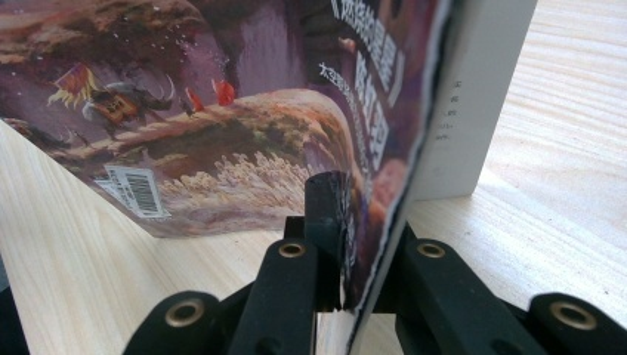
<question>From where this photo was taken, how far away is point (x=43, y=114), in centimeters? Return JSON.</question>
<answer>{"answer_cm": 11.5}</answer>
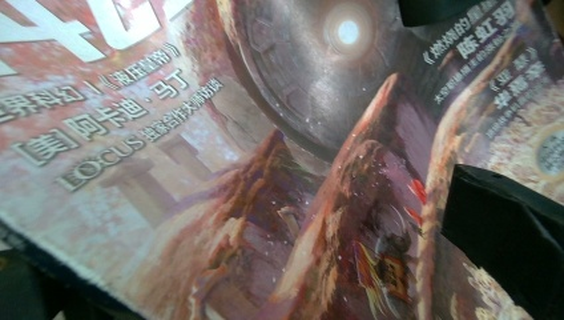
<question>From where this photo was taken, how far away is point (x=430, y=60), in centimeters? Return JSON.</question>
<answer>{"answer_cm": 14.8}</answer>
